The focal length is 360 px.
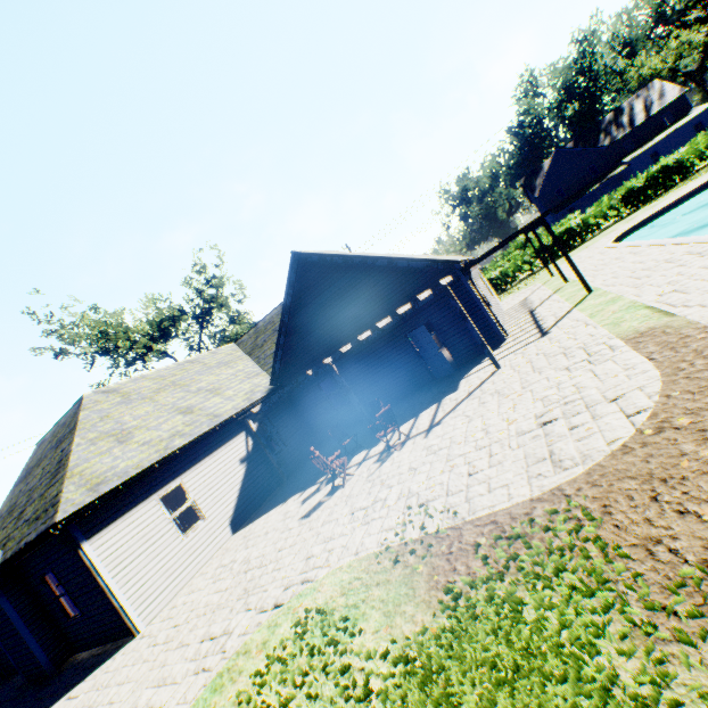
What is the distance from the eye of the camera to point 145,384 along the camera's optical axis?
17.2 meters

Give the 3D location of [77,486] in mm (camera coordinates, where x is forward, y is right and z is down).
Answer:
(9954, -7609, 3650)

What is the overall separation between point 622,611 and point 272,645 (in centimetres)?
465

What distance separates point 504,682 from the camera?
2.92 metres

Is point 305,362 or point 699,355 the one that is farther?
point 305,362

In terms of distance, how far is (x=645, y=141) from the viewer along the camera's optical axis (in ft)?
170

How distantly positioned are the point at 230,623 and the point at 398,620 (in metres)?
4.15

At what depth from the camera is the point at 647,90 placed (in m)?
54.2

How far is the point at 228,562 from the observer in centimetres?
991

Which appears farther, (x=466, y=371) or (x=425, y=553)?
(x=466, y=371)

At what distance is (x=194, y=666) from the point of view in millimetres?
6073

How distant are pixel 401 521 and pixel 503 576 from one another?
2544 millimetres

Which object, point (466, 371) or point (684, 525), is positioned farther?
point (466, 371)

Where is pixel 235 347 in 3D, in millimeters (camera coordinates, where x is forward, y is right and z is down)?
(23740, -7803, -408)

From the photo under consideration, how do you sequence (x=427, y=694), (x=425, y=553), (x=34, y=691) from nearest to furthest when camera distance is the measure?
(x=427, y=694), (x=425, y=553), (x=34, y=691)

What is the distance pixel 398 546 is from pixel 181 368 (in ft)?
56.5

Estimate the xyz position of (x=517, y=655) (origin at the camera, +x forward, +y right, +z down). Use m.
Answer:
(3.03, 1.35, 2.50)

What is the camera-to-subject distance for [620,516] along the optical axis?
373 centimetres

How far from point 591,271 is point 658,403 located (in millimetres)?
13183

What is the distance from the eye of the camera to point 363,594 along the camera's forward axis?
5.09m

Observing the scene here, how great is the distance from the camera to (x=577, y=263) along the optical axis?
20.1 metres

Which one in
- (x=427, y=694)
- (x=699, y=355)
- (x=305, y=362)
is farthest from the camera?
(x=305, y=362)

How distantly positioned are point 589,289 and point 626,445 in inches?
389
